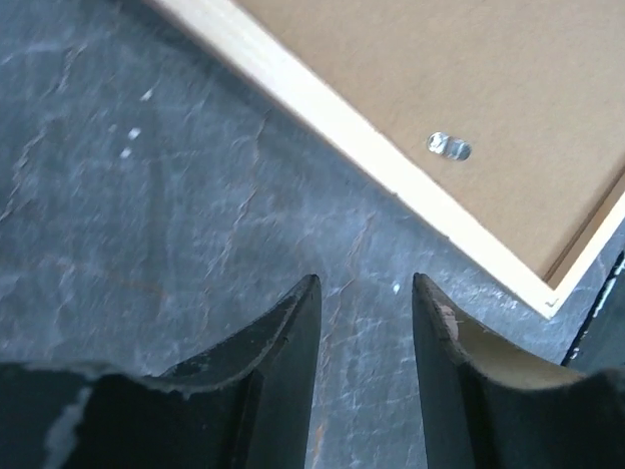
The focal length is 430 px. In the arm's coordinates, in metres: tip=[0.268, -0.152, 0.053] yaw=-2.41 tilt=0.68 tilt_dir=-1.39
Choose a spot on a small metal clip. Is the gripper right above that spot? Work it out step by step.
Small metal clip: at (453, 148)
Where the gripper would land: (323, 241)
Error right in the image ≈ 0.058 m
Error up in the image ≈ 0.038 m
Image right, in the arm's axes = (cos(yaw), sin(yaw)) = (cos(-2.41), sin(-2.41)) = (-0.744, -0.668)
Image up, in the arm's axes = (-sin(yaw), cos(yaw)) = (0.668, -0.744)
Move = error right * image right + error up * image up = 0.058 * (-0.744, -0.668) + 0.038 * (0.668, -0.744) = (-0.018, -0.067) m
Target = tip + move = (0.268, -0.152) + (-0.018, -0.067) = (0.250, -0.219) m
Distance to move = sqrt((-0.018)^2 + (-0.067)^2) = 0.069 m
Lined up (within 0.02 m)? 0.069 >= 0.02, so no
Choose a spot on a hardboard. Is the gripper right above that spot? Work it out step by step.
Hardboard: at (521, 68)
Where the gripper would land: (323, 241)
Error right in the image ≈ 0.093 m
Error up in the image ≈ 0.072 m
Image right, in the arm's axes = (cos(yaw), sin(yaw)) = (cos(-2.41), sin(-2.41)) = (-0.744, -0.668)
Image up, in the arm's axes = (-sin(yaw), cos(yaw)) = (0.668, -0.744)
Move = error right * image right + error up * image up = 0.093 * (-0.744, -0.668) + 0.072 * (0.668, -0.744) = (-0.021, -0.116) m
Target = tip + move = (0.268, -0.152) + (-0.021, -0.116) = (0.247, -0.268) m
Distance to move = sqrt((-0.021)^2 + (-0.116)^2) = 0.118 m
Lined up (within 0.02 m)? 0.118 >= 0.02, so no
